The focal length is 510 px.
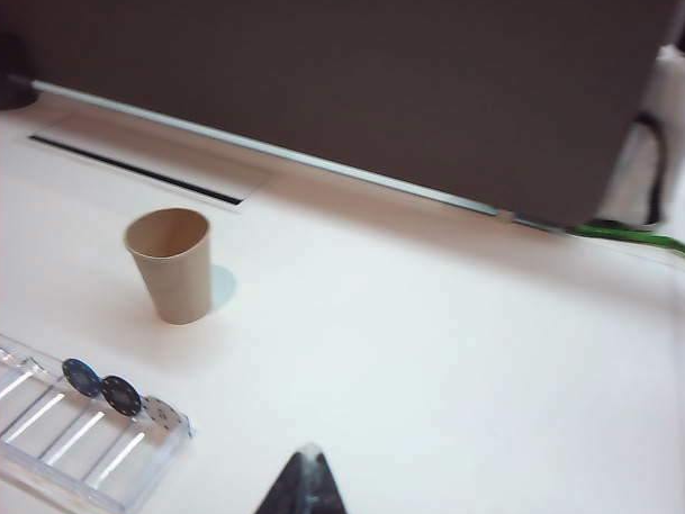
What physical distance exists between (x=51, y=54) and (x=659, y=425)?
0.957 m

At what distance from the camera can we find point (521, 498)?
37.7 cm

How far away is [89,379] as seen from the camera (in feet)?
1.389

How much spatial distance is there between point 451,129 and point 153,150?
43.7 centimetres

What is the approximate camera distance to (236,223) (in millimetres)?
631

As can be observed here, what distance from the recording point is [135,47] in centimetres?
74.6

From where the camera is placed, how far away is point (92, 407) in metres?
0.423

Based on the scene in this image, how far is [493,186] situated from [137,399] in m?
0.458

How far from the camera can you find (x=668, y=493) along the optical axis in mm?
383

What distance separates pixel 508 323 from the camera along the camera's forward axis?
20.30 inches

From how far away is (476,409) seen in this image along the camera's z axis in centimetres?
43.5

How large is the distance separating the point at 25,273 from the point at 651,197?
2.358 feet

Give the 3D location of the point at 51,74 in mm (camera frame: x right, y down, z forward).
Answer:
(-481, -301, 859)

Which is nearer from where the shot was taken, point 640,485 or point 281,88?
point 640,485

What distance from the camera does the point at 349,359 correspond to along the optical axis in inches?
18.58

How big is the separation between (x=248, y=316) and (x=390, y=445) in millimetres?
190

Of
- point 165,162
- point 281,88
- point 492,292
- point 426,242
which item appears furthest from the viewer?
point 165,162

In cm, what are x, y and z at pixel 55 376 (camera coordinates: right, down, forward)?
(-24.4, 10.1, 44.5)

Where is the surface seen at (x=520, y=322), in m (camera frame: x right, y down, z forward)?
(0.181, 0.066, 0.518)

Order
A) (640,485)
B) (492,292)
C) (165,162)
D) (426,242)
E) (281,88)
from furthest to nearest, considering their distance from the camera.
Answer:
(165,162)
(281,88)
(426,242)
(492,292)
(640,485)

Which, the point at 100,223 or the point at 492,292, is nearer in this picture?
the point at 492,292

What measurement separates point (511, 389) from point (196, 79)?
58.5 cm

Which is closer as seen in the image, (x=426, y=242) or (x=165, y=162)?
(x=426, y=242)
